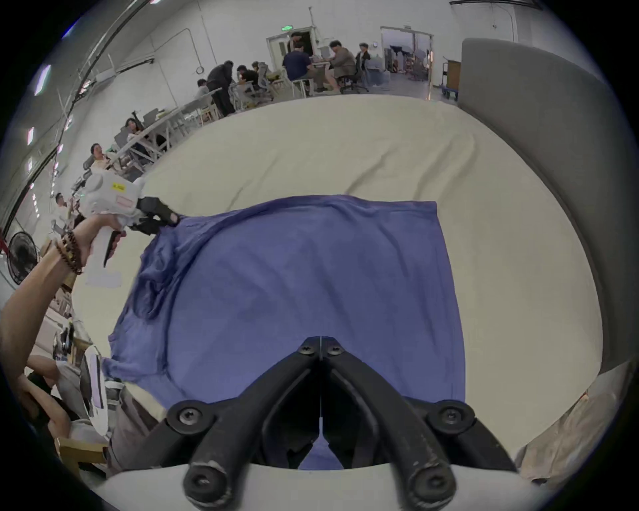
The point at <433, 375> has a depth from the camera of 148 millimeters.
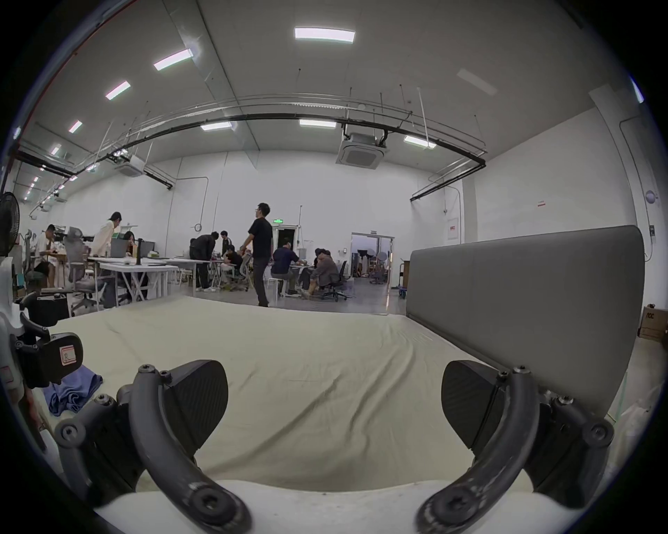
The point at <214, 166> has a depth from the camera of 6655 millimeters.
